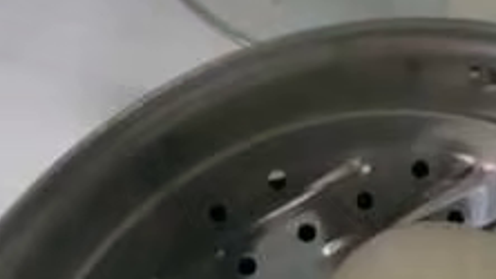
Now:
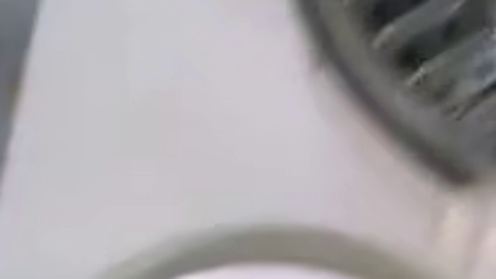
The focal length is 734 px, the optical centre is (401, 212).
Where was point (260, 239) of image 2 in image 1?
out of view
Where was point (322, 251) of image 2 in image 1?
out of view
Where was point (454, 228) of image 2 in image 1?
out of view
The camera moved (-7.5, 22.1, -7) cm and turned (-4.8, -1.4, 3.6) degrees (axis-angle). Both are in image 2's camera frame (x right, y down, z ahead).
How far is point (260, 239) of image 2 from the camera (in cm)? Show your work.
Same point in image 1: out of view, so can't triangulate
Depth ≈ 45.7 cm
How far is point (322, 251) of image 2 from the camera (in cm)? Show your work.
Same point in image 1: out of view, so can't triangulate
Depth ≈ 46.0 cm
